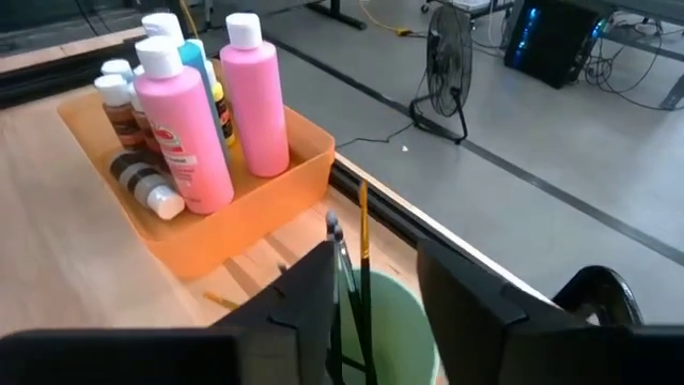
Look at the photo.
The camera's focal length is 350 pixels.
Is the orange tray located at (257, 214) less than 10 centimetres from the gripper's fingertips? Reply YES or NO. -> NO.
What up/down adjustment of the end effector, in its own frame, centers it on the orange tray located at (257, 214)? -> Down: 6.8 centimetres.
